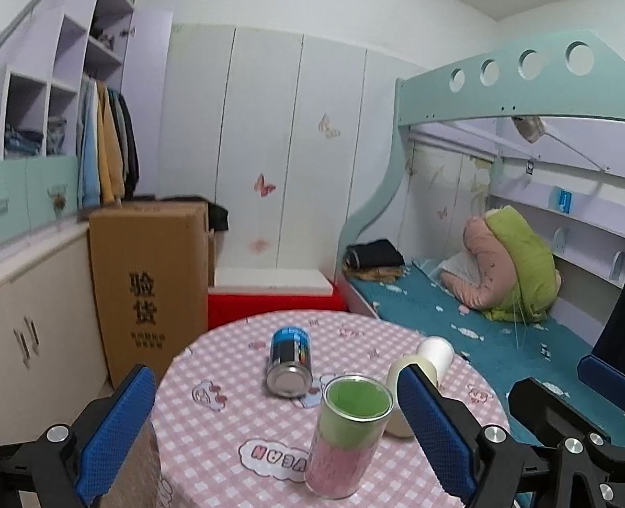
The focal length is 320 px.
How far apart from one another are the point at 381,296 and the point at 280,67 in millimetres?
1394

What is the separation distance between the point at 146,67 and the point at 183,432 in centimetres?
178.5

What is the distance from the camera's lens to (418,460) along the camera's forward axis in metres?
0.337

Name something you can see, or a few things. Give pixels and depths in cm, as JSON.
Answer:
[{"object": "cup", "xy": [347, 440], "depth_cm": 25.1}, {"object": "round pink checked table", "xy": [253, 507], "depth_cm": 25.3}]

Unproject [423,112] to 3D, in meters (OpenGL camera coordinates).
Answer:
(0.611, 0.761, -1.544)

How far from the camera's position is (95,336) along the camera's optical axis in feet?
3.524

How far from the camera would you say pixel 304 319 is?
69.2 cm

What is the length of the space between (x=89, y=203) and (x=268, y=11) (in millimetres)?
1489

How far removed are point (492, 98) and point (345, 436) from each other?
4.300ft

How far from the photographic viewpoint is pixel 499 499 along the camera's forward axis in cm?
4.6

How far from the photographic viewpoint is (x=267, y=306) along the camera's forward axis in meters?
1.601

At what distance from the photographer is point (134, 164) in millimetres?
1445

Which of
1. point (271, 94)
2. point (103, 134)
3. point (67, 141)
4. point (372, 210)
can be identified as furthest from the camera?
point (372, 210)

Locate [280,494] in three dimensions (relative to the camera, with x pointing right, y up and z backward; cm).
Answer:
(-2.8, -25.8, -27.4)

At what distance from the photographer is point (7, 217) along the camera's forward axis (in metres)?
0.603

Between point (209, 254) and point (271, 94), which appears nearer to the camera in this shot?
point (209, 254)

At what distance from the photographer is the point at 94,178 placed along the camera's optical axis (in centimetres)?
105.8
